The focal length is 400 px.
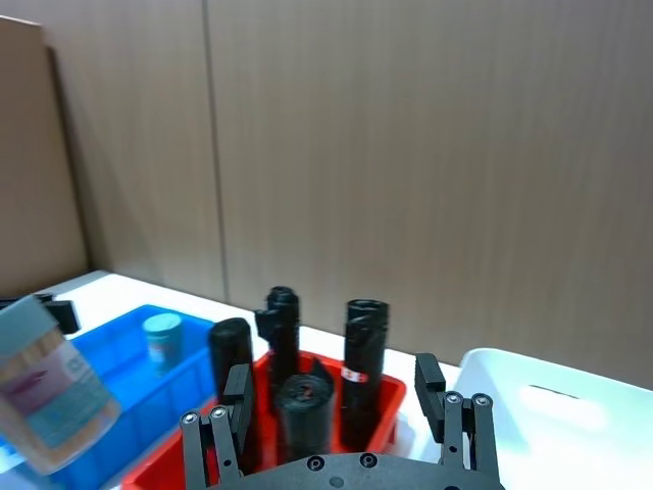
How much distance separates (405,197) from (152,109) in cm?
48.8

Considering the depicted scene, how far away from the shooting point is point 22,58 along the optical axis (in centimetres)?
74.6

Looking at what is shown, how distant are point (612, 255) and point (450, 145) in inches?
9.09

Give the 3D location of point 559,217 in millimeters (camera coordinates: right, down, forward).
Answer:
(284, -33, 482)

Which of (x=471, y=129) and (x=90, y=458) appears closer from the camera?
(x=90, y=458)

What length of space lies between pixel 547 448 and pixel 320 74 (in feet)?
1.768

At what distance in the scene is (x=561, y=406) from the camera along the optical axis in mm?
409

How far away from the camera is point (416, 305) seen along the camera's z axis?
60.1 centimetres

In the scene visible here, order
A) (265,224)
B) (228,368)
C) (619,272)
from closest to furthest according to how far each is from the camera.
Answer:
(228,368)
(619,272)
(265,224)

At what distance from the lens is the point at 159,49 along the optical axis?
26.58 inches

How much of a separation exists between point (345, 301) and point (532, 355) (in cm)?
27.9

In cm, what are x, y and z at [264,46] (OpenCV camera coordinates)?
(-8.9, -29.5, 59.2)

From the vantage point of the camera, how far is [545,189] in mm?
480

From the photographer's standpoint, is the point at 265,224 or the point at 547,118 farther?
the point at 265,224

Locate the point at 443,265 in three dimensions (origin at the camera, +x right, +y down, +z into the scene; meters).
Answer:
(0.167, 0.029, 0.565)

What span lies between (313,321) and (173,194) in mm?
355

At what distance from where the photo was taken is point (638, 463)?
379 mm

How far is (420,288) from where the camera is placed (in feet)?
1.936

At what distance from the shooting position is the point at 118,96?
0.748m

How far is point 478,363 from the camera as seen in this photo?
42.9 cm

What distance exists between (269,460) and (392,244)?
12.79 inches

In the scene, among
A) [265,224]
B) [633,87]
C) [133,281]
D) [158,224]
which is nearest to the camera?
[633,87]

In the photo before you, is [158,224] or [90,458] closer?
[90,458]
